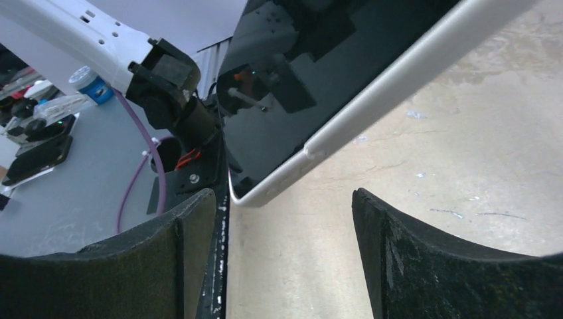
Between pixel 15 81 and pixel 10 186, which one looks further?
pixel 15 81

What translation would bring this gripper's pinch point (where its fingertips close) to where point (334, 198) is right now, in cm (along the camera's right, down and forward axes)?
(5.4, 2.2, 17.0)

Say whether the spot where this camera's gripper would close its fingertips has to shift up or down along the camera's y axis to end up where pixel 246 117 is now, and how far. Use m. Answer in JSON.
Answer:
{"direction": "up", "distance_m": 0.034}

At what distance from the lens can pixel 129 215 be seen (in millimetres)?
417

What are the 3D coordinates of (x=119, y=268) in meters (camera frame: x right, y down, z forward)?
(-0.037, 0.023, 0.063)

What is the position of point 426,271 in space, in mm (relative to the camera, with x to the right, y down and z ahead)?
(35, 27, 71)

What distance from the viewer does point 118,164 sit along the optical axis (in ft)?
1.66

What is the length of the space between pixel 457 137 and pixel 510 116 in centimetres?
5.6

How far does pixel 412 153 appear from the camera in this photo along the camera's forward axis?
1.033 ft

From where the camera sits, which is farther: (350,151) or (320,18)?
(350,151)

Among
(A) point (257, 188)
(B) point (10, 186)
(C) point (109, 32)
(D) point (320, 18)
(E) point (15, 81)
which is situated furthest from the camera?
(E) point (15, 81)

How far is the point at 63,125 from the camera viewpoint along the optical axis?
26.27 inches

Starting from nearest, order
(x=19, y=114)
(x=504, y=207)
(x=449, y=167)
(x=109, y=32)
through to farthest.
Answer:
(x=504, y=207), (x=449, y=167), (x=109, y=32), (x=19, y=114)

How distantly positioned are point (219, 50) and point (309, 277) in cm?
52.3

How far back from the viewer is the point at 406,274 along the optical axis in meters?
0.08

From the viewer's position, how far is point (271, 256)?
307mm

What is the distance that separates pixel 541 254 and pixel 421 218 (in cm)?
8.8

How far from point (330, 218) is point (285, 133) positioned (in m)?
0.23

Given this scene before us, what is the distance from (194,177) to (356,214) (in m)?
0.31

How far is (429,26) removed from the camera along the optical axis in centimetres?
4.9

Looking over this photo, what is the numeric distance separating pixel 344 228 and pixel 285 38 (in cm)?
23.8

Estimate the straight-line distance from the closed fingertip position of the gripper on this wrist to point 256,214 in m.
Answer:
0.20

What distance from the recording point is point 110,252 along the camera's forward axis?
0.225 ft

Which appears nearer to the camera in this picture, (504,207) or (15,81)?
(504,207)

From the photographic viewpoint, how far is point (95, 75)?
25.49 inches

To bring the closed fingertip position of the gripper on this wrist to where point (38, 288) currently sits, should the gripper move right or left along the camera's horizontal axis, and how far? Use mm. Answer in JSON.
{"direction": "left", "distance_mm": 39}

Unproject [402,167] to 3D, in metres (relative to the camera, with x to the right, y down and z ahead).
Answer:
(0.125, 0.003, 0.310)
